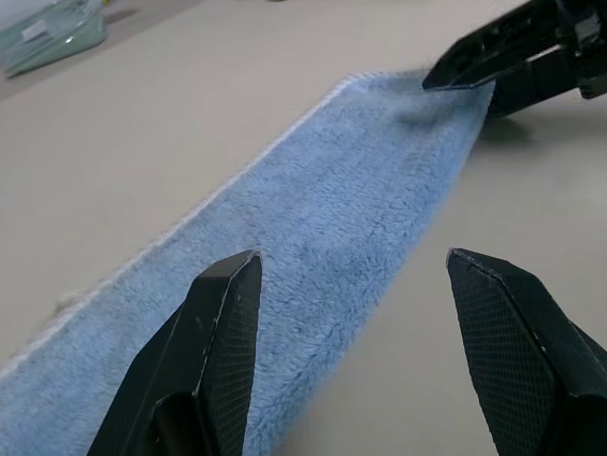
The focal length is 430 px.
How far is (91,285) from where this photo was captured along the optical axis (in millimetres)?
207

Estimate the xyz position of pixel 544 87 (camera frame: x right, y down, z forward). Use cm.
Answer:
(13.2, -7.7, 22.7)

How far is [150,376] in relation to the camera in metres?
0.06

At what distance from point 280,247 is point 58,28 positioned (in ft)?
1.53

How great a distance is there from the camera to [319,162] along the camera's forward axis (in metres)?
0.25

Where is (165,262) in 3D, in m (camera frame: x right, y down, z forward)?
(-0.066, 0.017, 0.206)

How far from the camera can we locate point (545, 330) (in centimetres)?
6.5

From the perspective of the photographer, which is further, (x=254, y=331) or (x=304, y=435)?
(x=304, y=435)

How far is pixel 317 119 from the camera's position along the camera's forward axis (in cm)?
28.1

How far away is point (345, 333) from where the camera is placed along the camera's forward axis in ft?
0.54

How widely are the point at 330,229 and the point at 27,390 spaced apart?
0.466 ft

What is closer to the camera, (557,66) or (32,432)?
(32,432)

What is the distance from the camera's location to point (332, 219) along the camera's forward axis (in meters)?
0.21

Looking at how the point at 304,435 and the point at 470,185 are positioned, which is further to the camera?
the point at 470,185

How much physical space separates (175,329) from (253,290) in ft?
0.09

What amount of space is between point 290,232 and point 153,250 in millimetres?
70

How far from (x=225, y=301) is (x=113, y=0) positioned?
0.62 m

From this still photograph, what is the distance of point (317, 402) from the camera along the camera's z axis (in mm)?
147

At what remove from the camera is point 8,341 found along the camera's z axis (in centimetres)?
19.0

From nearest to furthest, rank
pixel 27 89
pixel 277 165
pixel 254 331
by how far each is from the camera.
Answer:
pixel 254 331 < pixel 277 165 < pixel 27 89

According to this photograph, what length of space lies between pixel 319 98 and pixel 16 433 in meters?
0.26

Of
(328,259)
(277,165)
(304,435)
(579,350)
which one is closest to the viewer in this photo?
(579,350)

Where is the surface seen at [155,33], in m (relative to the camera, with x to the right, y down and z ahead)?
(-0.171, -0.225, 0.493)
